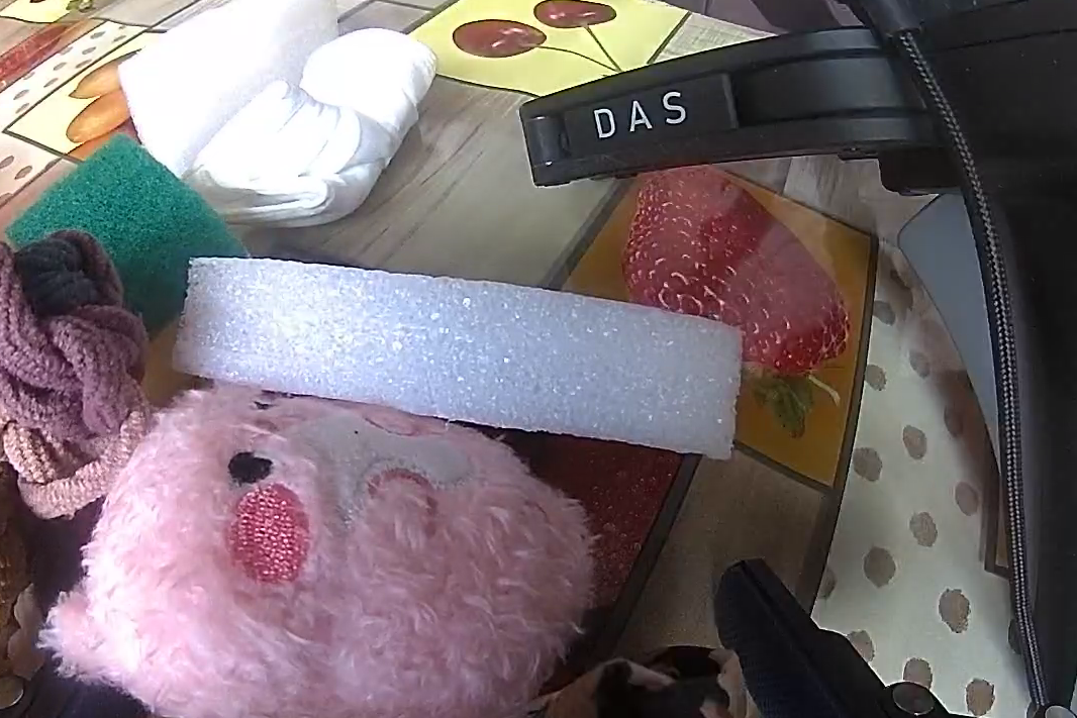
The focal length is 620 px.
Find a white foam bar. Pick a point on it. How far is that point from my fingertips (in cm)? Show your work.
Where the fingertips would meet: at (455, 559), depth ~ 13.1 cm
White foam bar: at (455, 352), depth ~ 9.7 cm
Ahead = object depth - fingertip depth = 9.7 - 13.1 = -3.4 cm
Right of the fingertips ~ 0.0 cm
Down from the fingertips ~ -4.2 cm
Straight-line distance = sqrt(ahead**2 + right**2 + down**2) = sqrt((-3.4)**2 + 0.0**2 + (-4.2)**2) = 5.4 cm
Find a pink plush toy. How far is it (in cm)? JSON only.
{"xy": [323, 563], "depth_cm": 7.5}
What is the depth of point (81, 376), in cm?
8.2
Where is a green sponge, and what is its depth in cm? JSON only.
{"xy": [112, 210], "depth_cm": 12.7}
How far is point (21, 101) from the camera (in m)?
0.245
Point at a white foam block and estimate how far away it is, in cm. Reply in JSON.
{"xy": [232, 60], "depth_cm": 16.4}
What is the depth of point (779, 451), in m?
0.129
